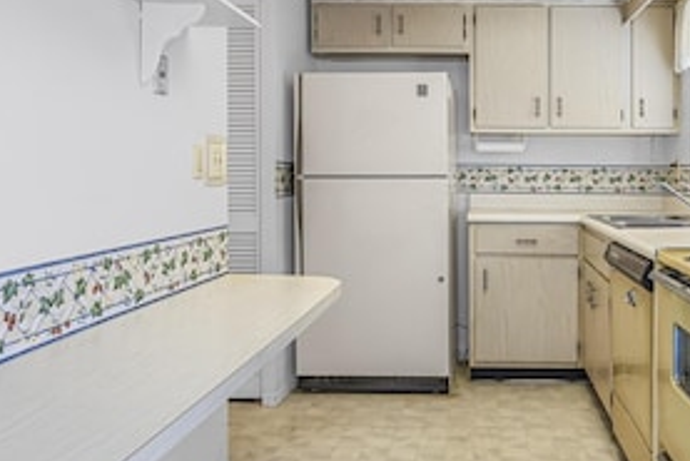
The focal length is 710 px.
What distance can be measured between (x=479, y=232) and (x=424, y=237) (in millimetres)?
331

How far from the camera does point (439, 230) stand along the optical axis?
12.1 ft

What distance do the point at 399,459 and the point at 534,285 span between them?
4.19 feet

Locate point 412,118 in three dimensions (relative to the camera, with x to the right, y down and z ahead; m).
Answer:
(0.36, -0.58, 3.65)

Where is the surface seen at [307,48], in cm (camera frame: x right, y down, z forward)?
(-20, -107, 419)

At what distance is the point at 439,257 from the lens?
12.2 feet

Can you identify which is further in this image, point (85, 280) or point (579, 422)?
point (579, 422)

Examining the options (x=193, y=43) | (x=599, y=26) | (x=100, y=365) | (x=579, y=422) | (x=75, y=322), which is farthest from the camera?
(x=599, y=26)

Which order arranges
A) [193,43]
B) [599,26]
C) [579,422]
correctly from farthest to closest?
[599,26] > [579,422] > [193,43]

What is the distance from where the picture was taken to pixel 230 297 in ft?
6.79

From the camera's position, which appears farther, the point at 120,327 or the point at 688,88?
the point at 688,88

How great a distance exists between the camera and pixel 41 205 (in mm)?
1655

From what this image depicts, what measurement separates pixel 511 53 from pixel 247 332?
9.49 ft

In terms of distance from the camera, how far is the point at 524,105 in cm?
399

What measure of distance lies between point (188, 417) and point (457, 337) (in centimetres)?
341

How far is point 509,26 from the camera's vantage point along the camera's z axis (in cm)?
394

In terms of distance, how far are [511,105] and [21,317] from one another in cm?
302

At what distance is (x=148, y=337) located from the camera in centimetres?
167

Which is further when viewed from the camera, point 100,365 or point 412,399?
point 412,399

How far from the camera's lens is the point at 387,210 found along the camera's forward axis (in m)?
3.73

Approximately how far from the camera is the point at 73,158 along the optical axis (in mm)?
1761

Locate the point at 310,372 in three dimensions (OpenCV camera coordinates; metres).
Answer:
(-0.14, 0.71, 3.87)

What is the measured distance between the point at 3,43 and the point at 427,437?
2344 millimetres
